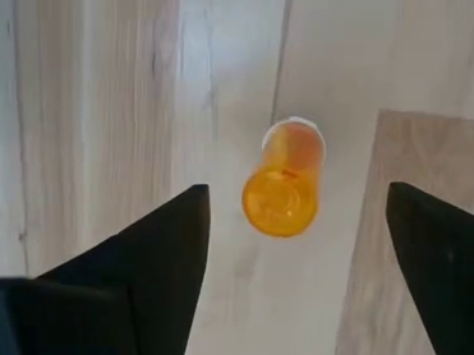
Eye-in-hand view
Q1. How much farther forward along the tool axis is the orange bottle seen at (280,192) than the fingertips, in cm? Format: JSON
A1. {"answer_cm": 0.8}

